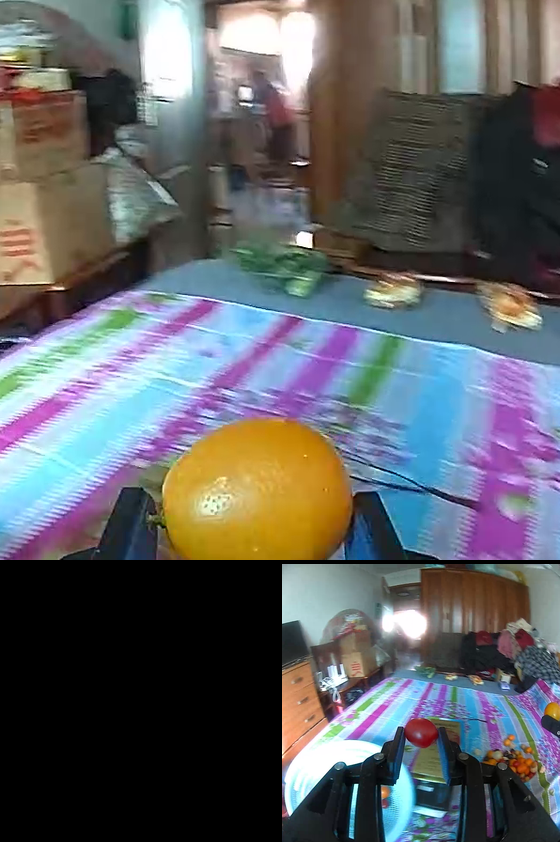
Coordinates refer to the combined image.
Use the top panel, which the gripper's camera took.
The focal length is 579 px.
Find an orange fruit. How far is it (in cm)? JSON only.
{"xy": [257, 500], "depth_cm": 10.3}
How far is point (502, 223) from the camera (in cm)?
148.8
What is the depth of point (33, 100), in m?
1.578
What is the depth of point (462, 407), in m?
0.796
